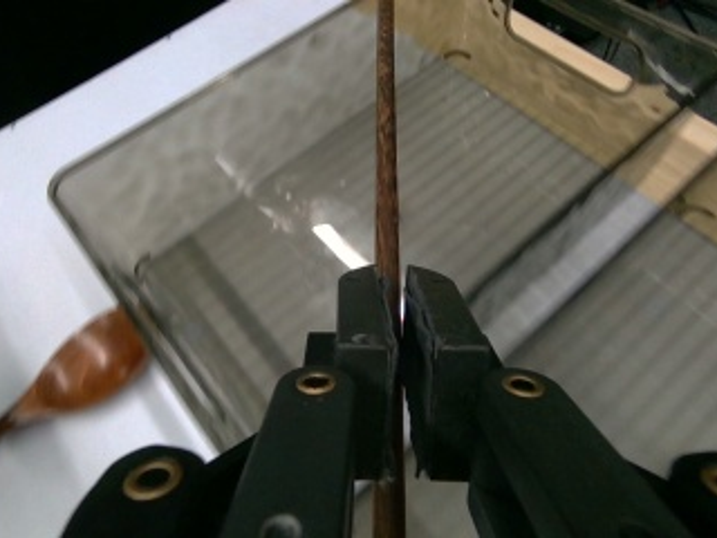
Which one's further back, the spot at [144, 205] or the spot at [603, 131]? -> The spot at [603, 131].
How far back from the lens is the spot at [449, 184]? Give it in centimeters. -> 28.2 cm.
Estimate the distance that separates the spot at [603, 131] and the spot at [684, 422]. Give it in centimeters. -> 16.2 cm.
